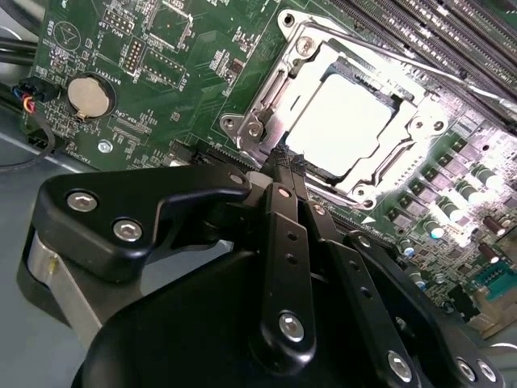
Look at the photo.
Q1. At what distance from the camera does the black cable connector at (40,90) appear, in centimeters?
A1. 14.9 cm.

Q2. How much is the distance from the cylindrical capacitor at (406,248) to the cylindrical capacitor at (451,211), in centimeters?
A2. 3.4 cm.

